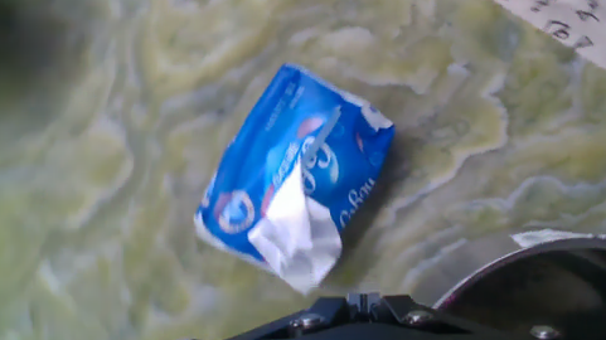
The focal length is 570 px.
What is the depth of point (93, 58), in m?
0.44
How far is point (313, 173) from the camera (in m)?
0.41
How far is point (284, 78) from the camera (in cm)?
41.1
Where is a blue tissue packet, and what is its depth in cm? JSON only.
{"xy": [292, 181], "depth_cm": 40.4}
